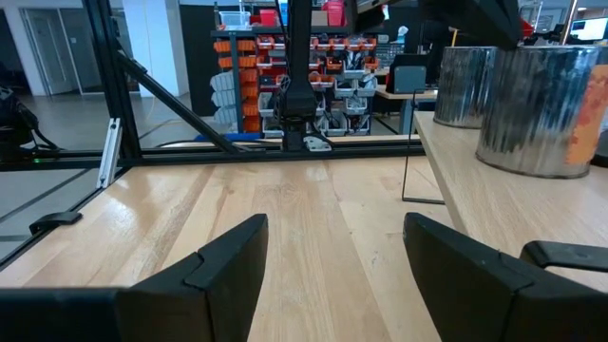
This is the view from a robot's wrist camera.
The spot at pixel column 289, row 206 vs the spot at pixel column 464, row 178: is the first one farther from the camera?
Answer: yep
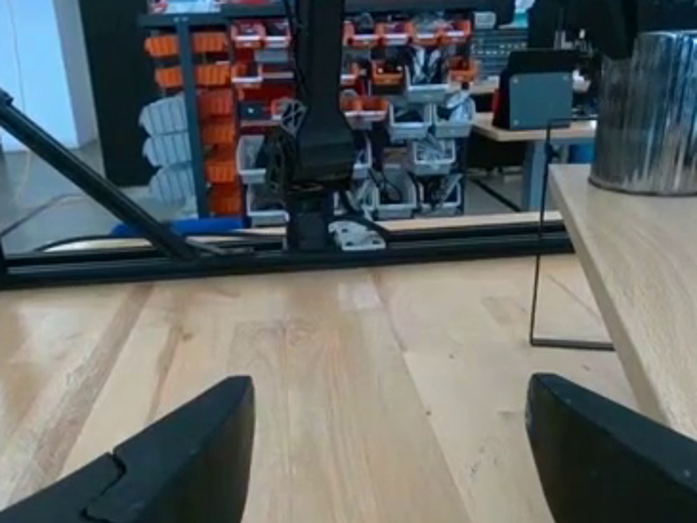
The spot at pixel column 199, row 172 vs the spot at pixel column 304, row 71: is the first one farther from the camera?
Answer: yep
